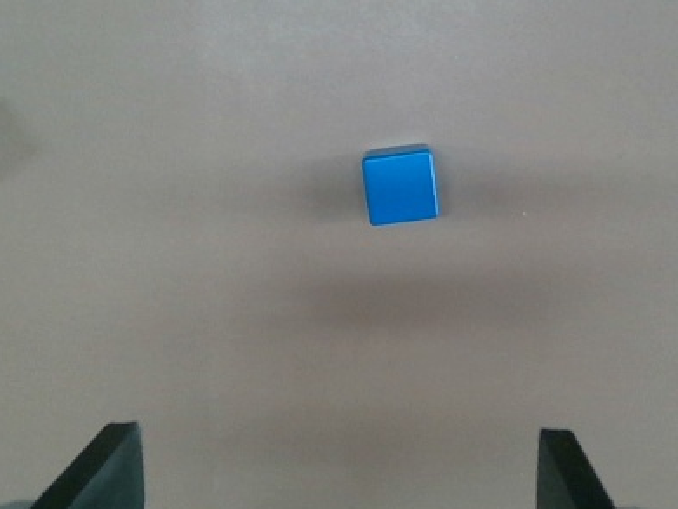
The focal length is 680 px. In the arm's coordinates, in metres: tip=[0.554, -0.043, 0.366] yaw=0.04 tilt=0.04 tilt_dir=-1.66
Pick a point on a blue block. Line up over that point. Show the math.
Blue block: at (402, 188)
Where the gripper would land: (373, 209)
Error right in the image ≈ 0.021 m
Error up in the image ≈ 0.015 m
Image right, in the arm's axes = (cos(yaw), sin(yaw)) = (cos(0.04), sin(0.04)) = (0.999, 0.040)
Image up, in the arm's axes = (-sin(yaw), cos(yaw)) = (-0.040, 0.999)
Move = error right * image right + error up * image up = 0.021 * (0.999, 0.040) + 0.015 * (-0.040, 0.999) = (0.020, 0.016) m
Goal = tip + move = (0.554, -0.043) + (0.020, 0.016) = (0.574, -0.027) m
Length of the move = sqrt(0.020^2 + 0.016^2) = 0.026 m
Lined up to begin with (within 0.02 m)? 0.026 >= 0.02, so no
